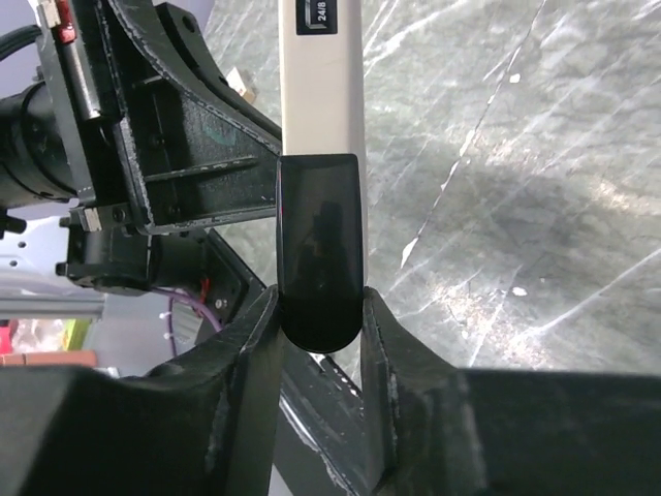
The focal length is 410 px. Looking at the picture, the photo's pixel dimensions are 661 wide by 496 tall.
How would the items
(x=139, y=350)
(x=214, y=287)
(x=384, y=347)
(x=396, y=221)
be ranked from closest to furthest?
(x=384, y=347), (x=396, y=221), (x=214, y=287), (x=139, y=350)

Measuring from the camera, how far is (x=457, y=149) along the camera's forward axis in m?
0.294

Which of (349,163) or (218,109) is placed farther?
(218,109)

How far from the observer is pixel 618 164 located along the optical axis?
0.224m

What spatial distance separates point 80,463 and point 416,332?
10.86 inches

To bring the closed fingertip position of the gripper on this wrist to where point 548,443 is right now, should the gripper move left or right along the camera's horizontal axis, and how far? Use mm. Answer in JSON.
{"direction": "right", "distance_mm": 21}

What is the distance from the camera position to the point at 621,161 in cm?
22.3

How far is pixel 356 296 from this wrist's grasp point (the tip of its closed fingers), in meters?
0.022

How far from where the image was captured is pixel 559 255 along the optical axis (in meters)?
0.238

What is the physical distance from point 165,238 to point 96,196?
31.1cm

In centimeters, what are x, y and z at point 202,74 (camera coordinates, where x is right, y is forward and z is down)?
(-6.0, 17.9, -7.6)

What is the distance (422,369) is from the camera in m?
0.075

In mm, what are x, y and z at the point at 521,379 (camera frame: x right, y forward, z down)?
(15, 33, 11)

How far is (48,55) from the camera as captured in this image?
156 mm

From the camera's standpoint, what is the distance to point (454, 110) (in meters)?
0.300

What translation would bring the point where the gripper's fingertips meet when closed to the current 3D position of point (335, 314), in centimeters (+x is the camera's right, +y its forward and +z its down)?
(0.4, -1.9, 0.4)

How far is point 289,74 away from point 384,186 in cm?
21.4

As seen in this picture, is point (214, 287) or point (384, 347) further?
point (214, 287)

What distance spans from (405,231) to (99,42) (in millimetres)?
225

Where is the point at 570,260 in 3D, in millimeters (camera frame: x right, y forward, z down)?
(135, 234, 9)

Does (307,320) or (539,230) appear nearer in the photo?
(307,320)

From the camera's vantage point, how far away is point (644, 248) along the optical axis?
0.692ft

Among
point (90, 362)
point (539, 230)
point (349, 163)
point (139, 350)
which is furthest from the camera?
point (90, 362)

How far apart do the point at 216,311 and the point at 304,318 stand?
1.193 ft

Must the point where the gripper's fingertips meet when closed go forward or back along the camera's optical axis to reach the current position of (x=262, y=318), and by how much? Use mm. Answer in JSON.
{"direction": "back", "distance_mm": 41}

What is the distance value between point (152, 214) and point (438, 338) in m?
0.202

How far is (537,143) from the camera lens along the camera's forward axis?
256 millimetres
